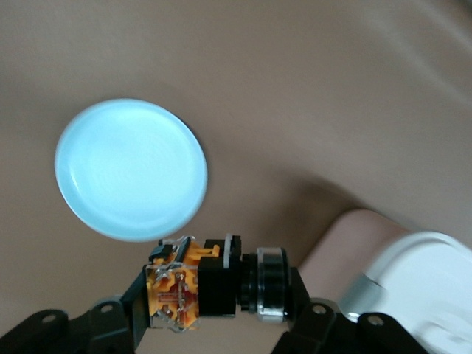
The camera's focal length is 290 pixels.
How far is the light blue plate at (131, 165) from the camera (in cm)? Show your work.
Physical span ≈ 19.3 cm
Edges: (76, 116), (184, 224)
Apparent span = √((184 − 76)² + (224 − 116)²) = 153 px
Distance = focal length × physical span / apparent span = 290 × 19.3 / 153 = 36.6 cm
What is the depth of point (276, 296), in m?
0.129
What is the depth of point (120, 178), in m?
0.378
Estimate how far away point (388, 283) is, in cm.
30.7
